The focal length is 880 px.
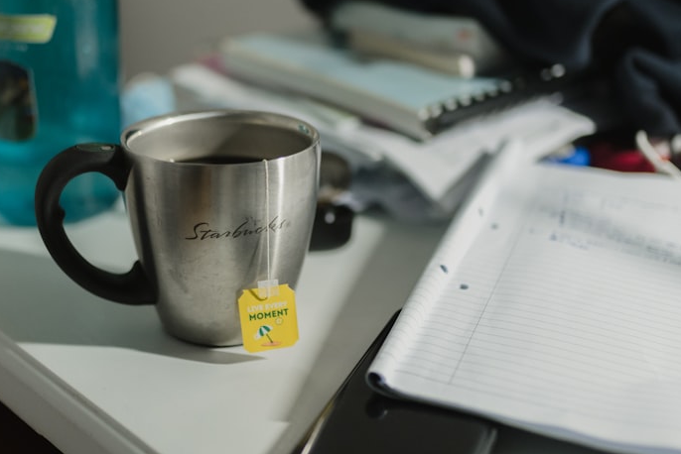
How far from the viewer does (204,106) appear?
702mm

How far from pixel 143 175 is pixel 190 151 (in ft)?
0.20

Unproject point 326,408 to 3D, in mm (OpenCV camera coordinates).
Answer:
(-6, 75, 362)

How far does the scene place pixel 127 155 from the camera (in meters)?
0.40

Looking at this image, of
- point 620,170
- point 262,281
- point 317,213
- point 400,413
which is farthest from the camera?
point 620,170

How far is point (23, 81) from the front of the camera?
558 mm

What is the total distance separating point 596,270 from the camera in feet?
1.51

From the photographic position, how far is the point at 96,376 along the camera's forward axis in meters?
0.41

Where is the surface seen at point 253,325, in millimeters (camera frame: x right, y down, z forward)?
(-41, 47, 419)

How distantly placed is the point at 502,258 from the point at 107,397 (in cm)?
22

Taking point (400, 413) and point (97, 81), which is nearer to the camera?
point (400, 413)

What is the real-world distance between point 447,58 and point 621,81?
13cm

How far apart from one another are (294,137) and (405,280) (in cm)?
12

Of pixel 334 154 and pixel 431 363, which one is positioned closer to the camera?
pixel 431 363

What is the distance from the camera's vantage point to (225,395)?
0.39 m

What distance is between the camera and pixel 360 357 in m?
0.43

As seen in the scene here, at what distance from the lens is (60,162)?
0.40m

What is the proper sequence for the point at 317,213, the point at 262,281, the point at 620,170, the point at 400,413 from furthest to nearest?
the point at 620,170 > the point at 317,213 > the point at 262,281 > the point at 400,413

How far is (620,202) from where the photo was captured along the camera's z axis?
21.0 inches

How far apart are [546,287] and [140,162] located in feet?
0.68

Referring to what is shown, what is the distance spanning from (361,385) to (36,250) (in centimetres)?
26

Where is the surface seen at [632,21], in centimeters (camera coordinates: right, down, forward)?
(23, -16, 69)
